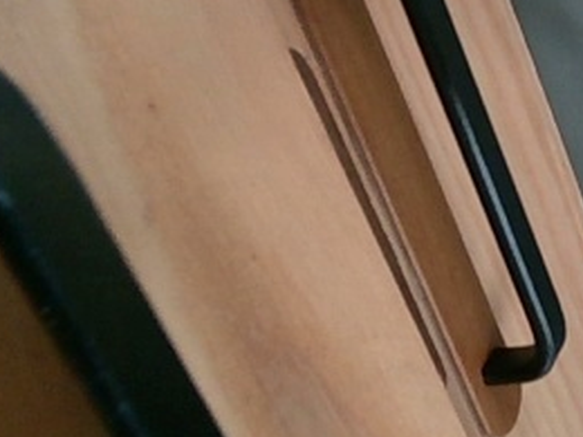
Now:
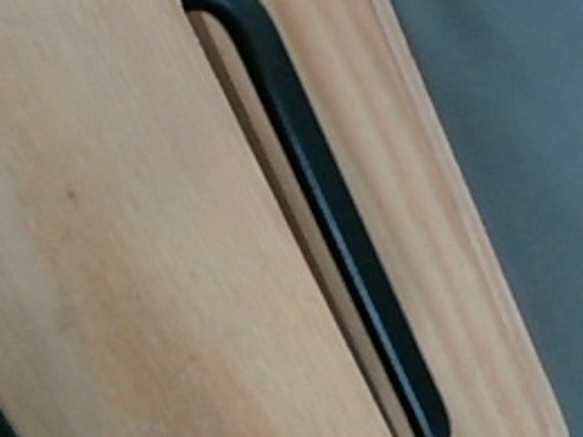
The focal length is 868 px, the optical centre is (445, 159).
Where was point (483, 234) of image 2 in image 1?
[565, 157]
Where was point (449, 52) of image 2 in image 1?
out of view
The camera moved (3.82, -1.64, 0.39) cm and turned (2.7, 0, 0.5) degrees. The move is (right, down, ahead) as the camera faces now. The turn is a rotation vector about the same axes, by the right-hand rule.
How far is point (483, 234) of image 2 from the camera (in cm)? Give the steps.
Same point in image 1: (565, 157)
Lens distortion: small
Corrected for the turn = (565, 157) rotated by (-2.7, 0, -0.5) degrees = (565, 197)
Shift in x = 565 - 483 = 82 px
Pixels from centre = 565 - 445 = 120 px
Depth = (focal length × move right - pixels from centre × move ahead) / shift = (868 × 3.82 - 120 × 0.39) / 82 = (3315.76 - 46.8) / 82 = 3268.96 / 82 = 39.9 cm
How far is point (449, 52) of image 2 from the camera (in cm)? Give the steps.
Same point in image 1: out of view, so can't triangulate
Depth by eye ≈ 36.1 cm
